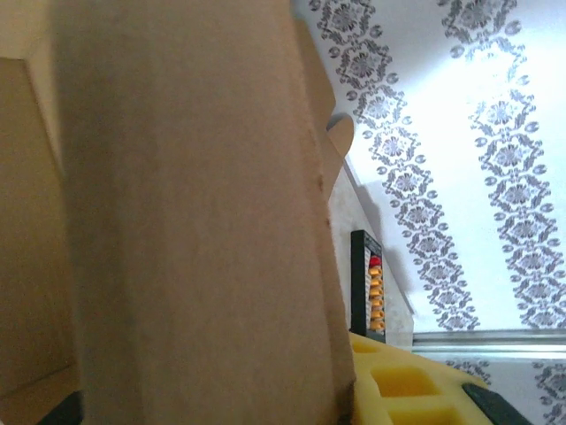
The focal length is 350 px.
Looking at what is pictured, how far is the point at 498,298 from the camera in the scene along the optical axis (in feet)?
1.874

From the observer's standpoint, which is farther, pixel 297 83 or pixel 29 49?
pixel 29 49

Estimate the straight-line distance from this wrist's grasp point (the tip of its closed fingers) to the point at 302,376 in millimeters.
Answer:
37

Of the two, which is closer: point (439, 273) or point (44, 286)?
point (44, 286)

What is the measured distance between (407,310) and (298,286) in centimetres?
62.1

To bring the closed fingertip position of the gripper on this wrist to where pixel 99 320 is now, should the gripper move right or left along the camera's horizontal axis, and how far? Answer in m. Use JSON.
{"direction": "left", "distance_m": 0.024}

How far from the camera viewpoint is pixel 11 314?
0.488 ft

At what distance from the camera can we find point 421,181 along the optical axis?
50.6cm

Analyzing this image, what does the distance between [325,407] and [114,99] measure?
0.194ft

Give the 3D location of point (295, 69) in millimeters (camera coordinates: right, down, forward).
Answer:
(3, -29, 69)

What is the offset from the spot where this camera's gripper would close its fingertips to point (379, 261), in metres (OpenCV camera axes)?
(0.131, 0.027, 0.382)

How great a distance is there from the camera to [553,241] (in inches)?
19.12

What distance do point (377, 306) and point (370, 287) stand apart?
0.086 ft

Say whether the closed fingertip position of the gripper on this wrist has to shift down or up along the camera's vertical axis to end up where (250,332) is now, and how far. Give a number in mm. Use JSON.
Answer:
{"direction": "up", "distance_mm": 18}

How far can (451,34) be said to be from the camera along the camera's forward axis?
39.4 centimetres

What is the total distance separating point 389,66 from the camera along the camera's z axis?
435 millimetres

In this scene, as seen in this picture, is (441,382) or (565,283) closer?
(441,382)

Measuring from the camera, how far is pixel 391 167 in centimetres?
50.9

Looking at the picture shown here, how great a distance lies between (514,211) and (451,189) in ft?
0.290

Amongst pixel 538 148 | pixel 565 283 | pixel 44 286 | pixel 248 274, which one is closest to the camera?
pixel 248 274

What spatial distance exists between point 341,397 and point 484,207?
20.28 inches

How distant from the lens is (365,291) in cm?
43.3

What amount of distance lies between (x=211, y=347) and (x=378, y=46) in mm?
459

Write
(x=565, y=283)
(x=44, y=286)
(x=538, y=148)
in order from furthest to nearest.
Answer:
(x=565, y=283) → (x=538, y=148) → (x=44, y=286)

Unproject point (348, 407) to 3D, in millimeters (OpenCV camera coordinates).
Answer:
(12, 36, 66)

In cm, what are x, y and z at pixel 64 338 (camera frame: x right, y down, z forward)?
(-10.4, 5.8, 16.3)

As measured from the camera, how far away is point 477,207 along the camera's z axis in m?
0.498
